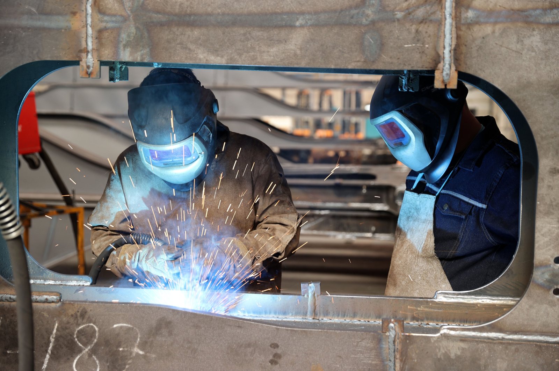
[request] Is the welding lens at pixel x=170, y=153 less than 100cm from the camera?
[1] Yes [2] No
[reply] [2] No
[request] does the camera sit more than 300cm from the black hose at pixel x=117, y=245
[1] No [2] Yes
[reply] [1] No
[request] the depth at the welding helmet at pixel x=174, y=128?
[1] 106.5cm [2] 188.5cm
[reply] [2] 188.5cm
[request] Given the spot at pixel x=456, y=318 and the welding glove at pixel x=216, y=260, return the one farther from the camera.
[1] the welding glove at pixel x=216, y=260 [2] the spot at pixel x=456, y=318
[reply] [1] the welding glove at pixel x=216, y=260
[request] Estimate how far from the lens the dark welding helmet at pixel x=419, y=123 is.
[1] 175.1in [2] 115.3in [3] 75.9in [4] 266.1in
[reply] [3] 75.9in
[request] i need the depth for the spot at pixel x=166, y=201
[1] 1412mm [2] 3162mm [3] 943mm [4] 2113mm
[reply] [4] 2113mm
